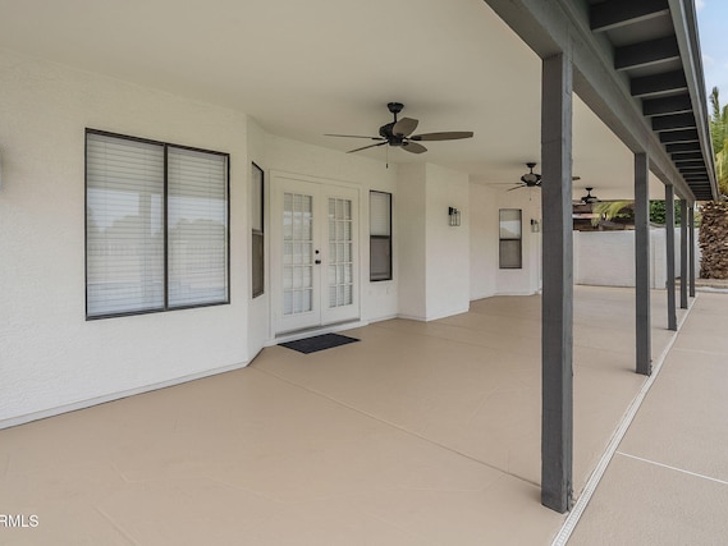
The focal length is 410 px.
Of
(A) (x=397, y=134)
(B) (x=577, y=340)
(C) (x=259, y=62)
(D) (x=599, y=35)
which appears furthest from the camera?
(B) (x=577, y=340)

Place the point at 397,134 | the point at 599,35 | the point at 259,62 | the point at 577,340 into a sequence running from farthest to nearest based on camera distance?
the point at 577,340, the point at 397,134, the point at 259,62, the point at 599,35

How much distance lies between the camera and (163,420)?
10.6ft

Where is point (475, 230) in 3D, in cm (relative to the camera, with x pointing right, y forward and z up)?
(274, 1030, 105)

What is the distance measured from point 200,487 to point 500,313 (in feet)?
22.9

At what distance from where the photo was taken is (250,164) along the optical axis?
15.4 feet

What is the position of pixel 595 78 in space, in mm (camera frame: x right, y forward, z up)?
(1468, 2660, 1237)

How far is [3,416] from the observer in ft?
10.1

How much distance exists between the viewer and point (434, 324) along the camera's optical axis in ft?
23.6

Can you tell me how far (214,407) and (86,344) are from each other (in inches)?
47.9

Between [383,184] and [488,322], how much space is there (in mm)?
3056

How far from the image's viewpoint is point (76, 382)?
3.42 meters

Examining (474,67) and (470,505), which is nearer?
(470,505)

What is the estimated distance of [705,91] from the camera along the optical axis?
3.79 meters

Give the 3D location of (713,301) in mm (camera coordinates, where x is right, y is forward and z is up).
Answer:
(8345, 10078, -671)

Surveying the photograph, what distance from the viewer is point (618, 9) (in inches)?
97.1

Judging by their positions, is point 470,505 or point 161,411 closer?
point 470,505

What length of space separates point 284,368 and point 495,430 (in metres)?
2.41

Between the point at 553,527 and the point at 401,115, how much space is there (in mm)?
4010

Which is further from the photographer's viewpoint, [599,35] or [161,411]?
[161,411]

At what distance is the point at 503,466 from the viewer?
258cm

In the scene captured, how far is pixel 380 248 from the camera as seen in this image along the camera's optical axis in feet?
24.4

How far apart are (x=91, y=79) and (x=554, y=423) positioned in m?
4.31
